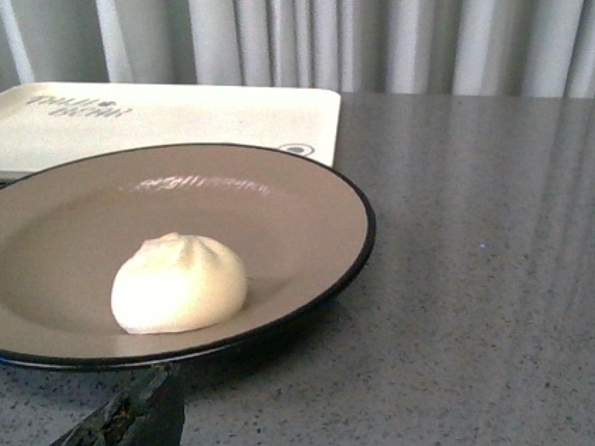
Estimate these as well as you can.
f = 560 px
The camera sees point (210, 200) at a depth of 37.8 cm.
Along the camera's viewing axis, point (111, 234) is 34.9 cm out.
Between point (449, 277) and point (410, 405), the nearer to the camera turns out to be point (410, 405).
